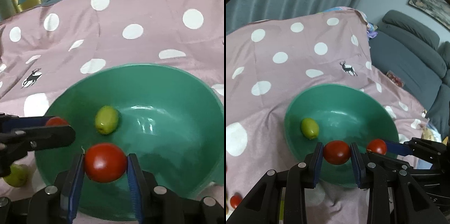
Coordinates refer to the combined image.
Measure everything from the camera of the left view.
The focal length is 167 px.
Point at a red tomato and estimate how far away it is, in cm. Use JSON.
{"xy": [105, 162], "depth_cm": 10.8}
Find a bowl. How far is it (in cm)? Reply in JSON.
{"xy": [209, 108], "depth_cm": 16.3}
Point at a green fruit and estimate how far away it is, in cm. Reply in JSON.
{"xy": [17, 175], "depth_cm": 20.6}
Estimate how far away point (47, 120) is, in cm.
15.4
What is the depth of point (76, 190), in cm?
8.5
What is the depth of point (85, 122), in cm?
25.3
